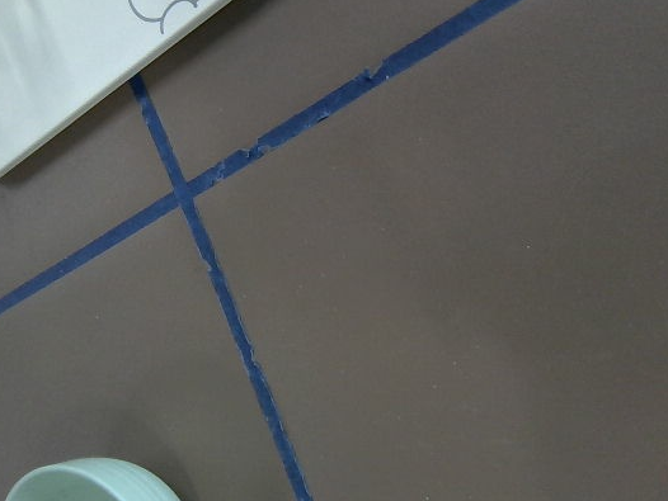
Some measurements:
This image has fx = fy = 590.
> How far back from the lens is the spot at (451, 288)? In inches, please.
Along the camera's viewing axis, the spot at (451, 288) is 11 in out.
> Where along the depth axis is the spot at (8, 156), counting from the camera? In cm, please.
The camera sees the spot at (8, 156) at a depth of 39 cm.
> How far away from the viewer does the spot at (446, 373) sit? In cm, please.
The camera sees the spot at (446, 373) at a depth of 29 cm.
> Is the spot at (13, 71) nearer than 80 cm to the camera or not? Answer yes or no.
Yes
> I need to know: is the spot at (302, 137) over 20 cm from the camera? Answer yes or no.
Yes
